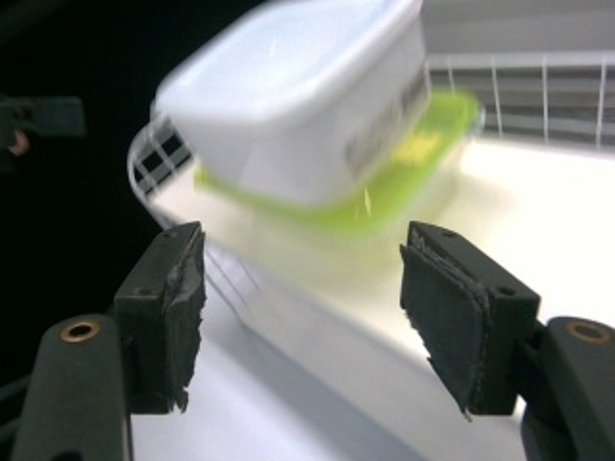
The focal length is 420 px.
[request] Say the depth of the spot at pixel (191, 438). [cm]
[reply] about 42.1 centimetres
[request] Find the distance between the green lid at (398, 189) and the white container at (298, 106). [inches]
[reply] about 2.6 inches
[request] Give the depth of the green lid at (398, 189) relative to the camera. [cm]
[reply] about 21.3 centimetres
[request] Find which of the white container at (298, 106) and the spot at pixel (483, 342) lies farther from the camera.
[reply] the white container at (298, 106)
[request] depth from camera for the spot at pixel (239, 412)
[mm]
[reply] about 425 millimetres
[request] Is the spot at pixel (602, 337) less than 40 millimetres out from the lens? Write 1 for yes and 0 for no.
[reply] 0
